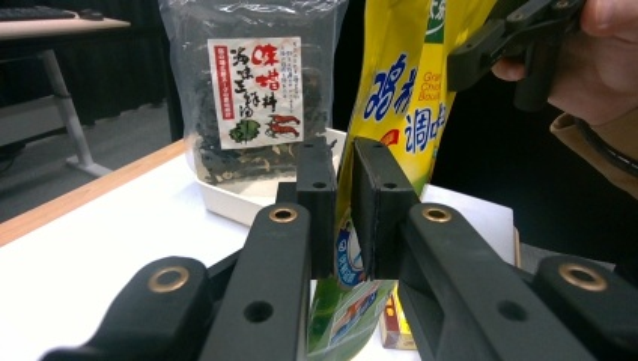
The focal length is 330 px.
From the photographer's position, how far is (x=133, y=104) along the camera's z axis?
2324mm

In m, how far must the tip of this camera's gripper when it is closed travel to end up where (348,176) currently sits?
0.007

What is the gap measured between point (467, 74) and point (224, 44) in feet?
0.833

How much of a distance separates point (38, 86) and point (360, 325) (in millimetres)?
2231

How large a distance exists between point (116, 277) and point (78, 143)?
1622 mm

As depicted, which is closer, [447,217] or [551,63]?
[447,217]

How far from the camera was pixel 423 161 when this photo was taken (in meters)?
0.163

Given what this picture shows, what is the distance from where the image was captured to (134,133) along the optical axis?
2110mm

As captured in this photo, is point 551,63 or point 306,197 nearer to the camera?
point 306,197

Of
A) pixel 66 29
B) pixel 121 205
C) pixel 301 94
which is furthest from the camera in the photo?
pixel 66 29

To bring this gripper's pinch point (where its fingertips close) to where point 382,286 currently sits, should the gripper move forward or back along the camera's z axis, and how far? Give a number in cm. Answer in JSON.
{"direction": "forward", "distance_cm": 5.3}

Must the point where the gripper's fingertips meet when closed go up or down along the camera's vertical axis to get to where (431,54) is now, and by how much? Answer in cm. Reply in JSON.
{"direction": "up", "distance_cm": 5.3}

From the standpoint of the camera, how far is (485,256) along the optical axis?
62mm

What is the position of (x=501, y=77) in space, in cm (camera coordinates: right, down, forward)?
(13.9, -7.9, 24.7)

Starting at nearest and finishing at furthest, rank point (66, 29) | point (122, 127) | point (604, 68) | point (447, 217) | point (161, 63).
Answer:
point (447, 217)
point (604, 68)
point (66, 29)
point (122, 127)
point (161, 63)

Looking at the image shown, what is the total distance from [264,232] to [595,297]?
6.1 cm

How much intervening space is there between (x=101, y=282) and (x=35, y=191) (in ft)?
5.320

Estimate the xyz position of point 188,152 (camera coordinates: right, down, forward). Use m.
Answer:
(-0.154, -0.034, 0.386)

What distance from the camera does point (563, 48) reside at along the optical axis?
24.4cm

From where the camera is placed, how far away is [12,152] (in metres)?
1.702

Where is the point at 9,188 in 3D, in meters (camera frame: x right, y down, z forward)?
(-1.443, 0.037, 1.514)

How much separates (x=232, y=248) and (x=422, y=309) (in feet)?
1.056

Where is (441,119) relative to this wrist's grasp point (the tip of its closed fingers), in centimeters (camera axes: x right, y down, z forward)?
(5.8, -2.7, 6.0)

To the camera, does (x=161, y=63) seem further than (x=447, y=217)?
Yes

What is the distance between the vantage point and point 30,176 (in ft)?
5.260

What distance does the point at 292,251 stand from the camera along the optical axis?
0.211ft

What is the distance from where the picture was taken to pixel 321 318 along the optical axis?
0.141m
